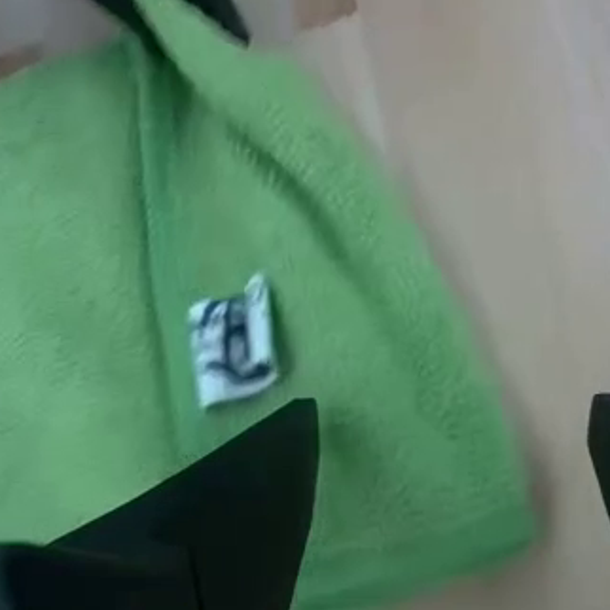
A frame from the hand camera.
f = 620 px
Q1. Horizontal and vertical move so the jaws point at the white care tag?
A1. 1.8 inches to the left; 0.2 inches up

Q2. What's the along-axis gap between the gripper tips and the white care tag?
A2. 1.1 inches

